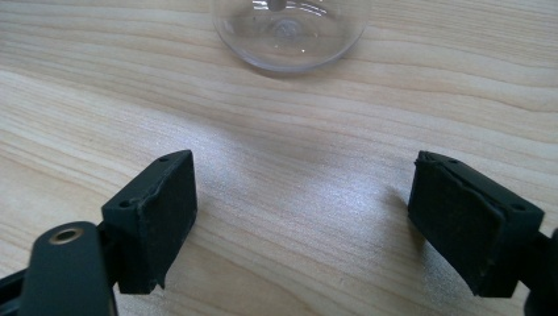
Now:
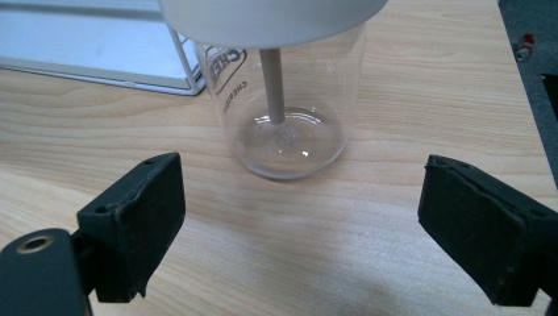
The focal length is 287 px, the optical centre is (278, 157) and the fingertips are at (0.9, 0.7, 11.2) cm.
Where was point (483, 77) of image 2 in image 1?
out of view
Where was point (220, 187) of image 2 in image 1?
[203, 80]
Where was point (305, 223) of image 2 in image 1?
[306, 123]
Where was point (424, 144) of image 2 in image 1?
[446, 48]
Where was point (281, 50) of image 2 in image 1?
out of view
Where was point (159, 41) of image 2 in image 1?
out of view
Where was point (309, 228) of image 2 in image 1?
[310, 129]
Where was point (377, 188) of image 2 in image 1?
[389, 92]
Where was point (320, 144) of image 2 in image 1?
[324, 40]
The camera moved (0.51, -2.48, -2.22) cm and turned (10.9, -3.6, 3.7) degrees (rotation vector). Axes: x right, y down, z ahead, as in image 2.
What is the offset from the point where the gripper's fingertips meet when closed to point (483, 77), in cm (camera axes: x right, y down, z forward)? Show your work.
In image 1: out of view, so can't triangulate
Estimated depth ≈ 19.9 cm
Right of the camera ≈ 14.4 cm
Down from the camera ≈ -5.7 cm
Offset = (right, down, depth) − fingertips = (14.4, -5.7, 19.9) − (0.9, 0.7, 11.2) = (13.5, -6.4, 8.7) cm
Between the fingers? no
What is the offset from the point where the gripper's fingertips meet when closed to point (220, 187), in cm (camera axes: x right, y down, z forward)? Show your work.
In image 1: (203, 80)
Lens distortion: small
With the camera's turn undone = (203, 80) rotated by (-10.9, 3.6, -3.7) degrees = (221, 141)
Parallax in y = 141 − 187 = -46 px
Pixels from centre = 141 − 157 = -16 px
Depth = (focal length × move down − pixels from centre × move ahead) ÷ parallax = (287 × (-2.48) − (-16) × (-2.22)) ÷ (-46) = (-711.76 − 35.52) ÷ (-46) = -747.28 ÷ (-46) = 16.2 cm
Right of the camera = (x − centre x) × depth ÷ focal length = (220 − 278) × 16.2 ÷ 287 = -3.3 cm
Down from the camera = (y − centre y) × depth ÷ focal length = (187 − 157) × 16.2 ÷ 287 = 1.7 cm
Offset = (right, down, depth) − fingertips = (-3.3, 1.7, 16.2) − (0.9, 0.7, 11.2) = (-4.2, 1.0, 5.0) cm
Between the fingers? no
